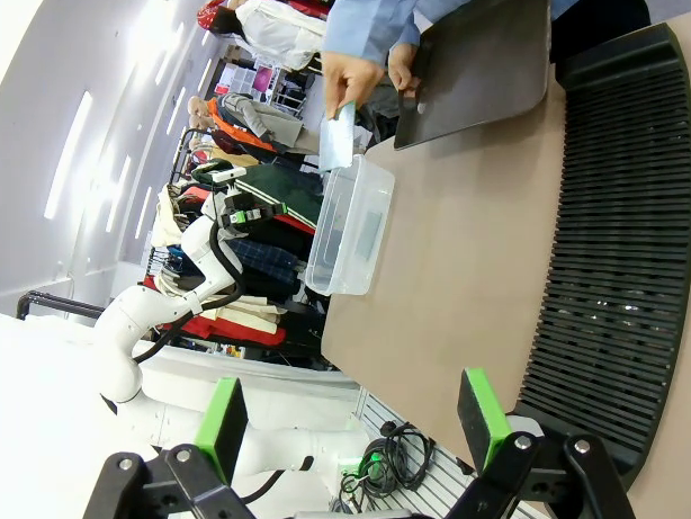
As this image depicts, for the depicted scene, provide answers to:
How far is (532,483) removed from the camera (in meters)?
0.096

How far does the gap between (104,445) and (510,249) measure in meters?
1.970

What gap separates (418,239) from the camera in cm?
77.9

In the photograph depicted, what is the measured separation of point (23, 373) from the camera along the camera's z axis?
1.469 meters

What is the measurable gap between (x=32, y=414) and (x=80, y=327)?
2.068ft

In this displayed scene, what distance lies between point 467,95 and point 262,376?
1.928 meters

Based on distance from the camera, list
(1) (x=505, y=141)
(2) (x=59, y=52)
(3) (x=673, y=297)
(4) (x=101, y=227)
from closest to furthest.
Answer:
(3) (x=673, y=297), (1) (x=505, y=141), (2) (x=59, y=52), (4) (x=101, y=227)

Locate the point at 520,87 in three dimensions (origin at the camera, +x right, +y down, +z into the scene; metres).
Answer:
(0.236, -0.233, 0.479)

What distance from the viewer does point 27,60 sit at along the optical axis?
171.9 centimetres

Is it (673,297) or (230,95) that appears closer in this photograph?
(673,297)

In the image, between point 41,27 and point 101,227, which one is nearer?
point 41,27

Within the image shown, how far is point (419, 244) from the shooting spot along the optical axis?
0.769 metres

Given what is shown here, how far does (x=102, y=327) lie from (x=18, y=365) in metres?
1.291

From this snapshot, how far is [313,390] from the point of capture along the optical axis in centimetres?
215.9

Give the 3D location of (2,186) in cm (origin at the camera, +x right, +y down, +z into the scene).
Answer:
(-213.9, -46.7, 185.3)

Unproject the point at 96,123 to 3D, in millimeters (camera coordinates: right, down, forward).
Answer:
(-2520, -1388, 3410)

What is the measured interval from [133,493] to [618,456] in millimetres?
383

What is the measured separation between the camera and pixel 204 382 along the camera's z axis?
6.131 ft

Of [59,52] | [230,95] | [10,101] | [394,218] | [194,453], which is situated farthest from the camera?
[230,95]

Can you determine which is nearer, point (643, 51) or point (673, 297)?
point (673, 297)

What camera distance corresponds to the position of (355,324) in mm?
956

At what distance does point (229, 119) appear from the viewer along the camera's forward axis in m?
3.273

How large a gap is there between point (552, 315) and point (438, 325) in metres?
0.253
